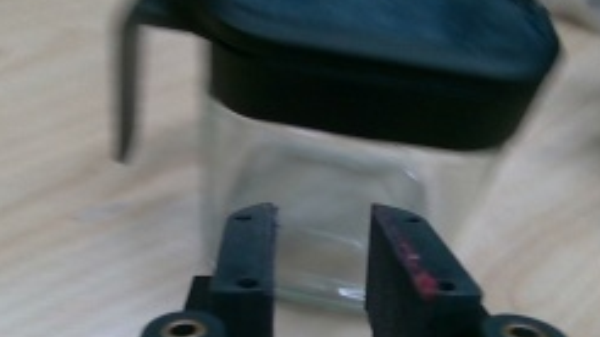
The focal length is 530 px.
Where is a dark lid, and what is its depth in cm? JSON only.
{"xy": [376, 30], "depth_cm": 10.5}
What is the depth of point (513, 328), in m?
0.07
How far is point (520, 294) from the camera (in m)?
0.17
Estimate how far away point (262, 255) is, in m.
0.09
